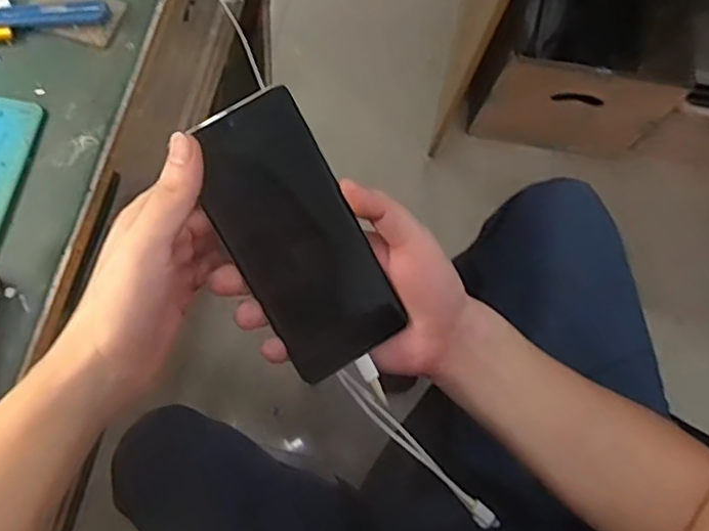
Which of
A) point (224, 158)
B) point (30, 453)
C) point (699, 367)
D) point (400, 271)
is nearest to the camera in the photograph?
point (30, 453)

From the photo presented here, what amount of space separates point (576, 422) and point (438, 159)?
0.858 meters

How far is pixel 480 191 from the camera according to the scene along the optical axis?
4.045 ft

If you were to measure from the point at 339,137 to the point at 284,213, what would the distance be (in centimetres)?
86.3

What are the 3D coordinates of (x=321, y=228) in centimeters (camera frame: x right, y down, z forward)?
(-2.0, -2.1, 35.5)

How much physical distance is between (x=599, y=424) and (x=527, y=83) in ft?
2.623

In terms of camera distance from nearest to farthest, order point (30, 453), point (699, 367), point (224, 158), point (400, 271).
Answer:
point (30, 453) < point (224, 158) < point (400, 271) < point (699, 367)

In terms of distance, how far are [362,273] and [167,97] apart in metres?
0.262

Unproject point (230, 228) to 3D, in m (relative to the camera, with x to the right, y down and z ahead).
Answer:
(-0.071, -0.021, 0.345)

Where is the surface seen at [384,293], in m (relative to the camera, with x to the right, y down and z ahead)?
(0.017, 0.016, 0.378)

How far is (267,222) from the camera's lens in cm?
34.7

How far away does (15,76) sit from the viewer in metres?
0.360

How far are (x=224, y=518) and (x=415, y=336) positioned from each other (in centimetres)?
38.2

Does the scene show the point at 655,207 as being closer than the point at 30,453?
No

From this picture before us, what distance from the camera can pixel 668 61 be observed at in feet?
3.705

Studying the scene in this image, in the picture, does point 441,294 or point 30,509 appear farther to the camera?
point 441,294

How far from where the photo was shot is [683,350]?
3.780 feet

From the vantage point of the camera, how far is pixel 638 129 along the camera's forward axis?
3.837 feet

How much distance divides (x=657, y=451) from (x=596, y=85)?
78.7cm

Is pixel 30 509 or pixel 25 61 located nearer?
pixel 30 509

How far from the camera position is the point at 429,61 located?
49.88 inches

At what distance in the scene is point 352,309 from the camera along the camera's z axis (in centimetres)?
37.2

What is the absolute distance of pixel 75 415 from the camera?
11.03 inches
